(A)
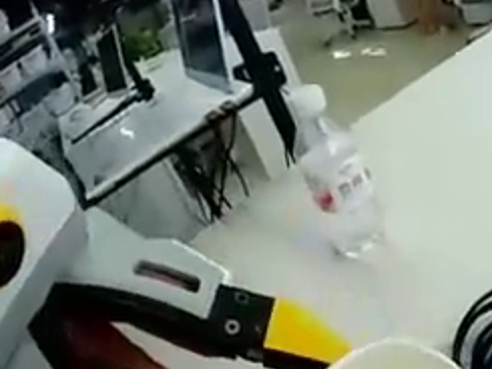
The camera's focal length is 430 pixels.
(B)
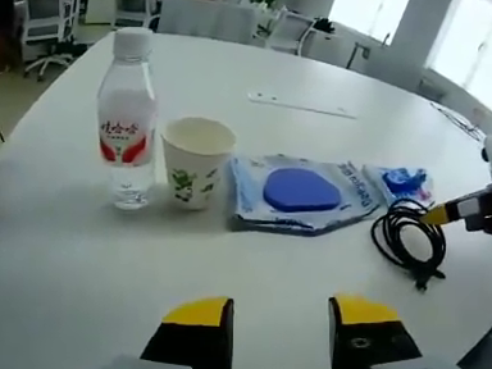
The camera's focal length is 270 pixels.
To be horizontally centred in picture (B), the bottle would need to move right.
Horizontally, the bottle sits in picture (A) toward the right.
